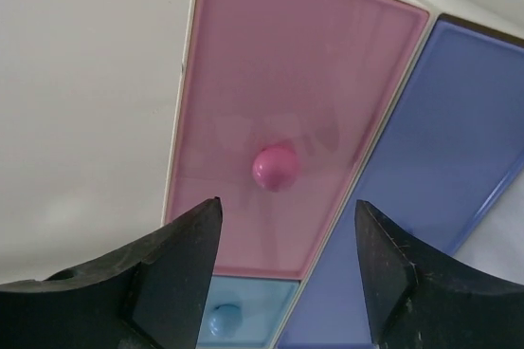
Which way is the pink knob from the fingertips, left or right, and how far? Give it in centimetres.

0.4 cm to the left.

What side-to-side motion aligns the claw with the blue drawer at pixel (483, 100)? Give it in centimetres.

8.1 cm to the right.

Going 2 cm along the direction the fingers point: short of the blue drawer at pixel (483, 100) still? Reply YES or NO.

YES.

What is the depth gap between the gripper fingertips and the pink knob, along the approach direction only? Give it in centimetres.

1.1 cm.

